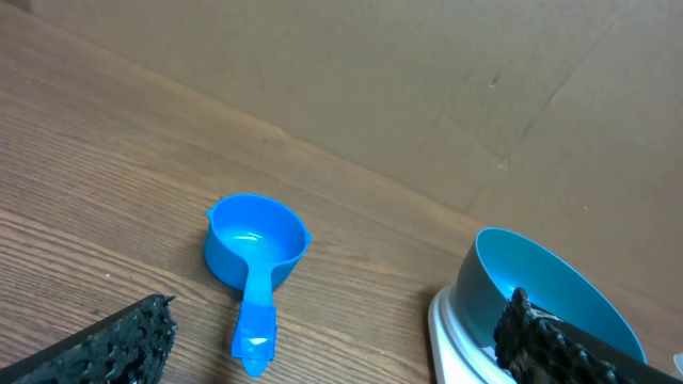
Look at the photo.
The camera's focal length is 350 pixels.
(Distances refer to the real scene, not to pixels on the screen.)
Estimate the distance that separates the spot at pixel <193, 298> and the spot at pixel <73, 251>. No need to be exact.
Around 10 centimetres, point to point.

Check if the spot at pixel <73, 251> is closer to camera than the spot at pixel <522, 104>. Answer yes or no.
yes

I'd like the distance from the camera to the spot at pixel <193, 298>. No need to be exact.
It's 27 centimetres away.

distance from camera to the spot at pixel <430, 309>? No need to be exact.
The camera is 36 centimetres from the spot at pixel <430, 309>.

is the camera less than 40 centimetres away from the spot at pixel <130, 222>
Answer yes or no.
yes

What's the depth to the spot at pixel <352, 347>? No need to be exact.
Looks like 30 centimetres.

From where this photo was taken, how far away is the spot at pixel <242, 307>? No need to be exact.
Around 23 centimetres.

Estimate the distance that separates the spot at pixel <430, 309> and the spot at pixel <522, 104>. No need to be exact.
That's roughly 40 centimetres.

